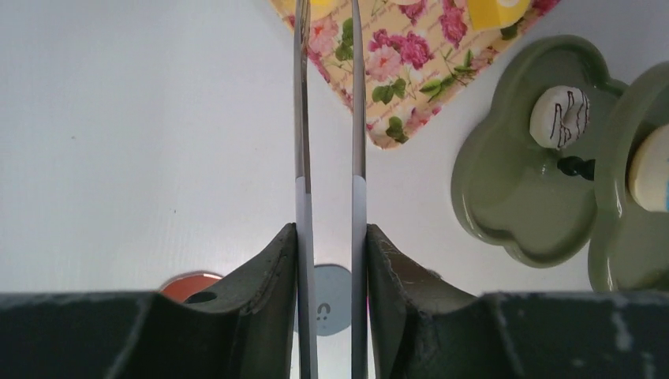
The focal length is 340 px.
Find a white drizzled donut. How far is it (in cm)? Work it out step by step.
Location: (558, 118)
Endpoints: (557, 149), (561, 86)
Span in pixels = √((561 − 557)² + (149 − 86)²) = 63 px
Physical span ≈ 6.8 cm
Distance from the camera = focal length × physical span ÷ span in pixels = 340 × 6.8 ÷ 63 = 36.7 cm
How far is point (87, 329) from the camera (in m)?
0.032
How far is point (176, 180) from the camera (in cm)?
28.6
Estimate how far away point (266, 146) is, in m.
0.302
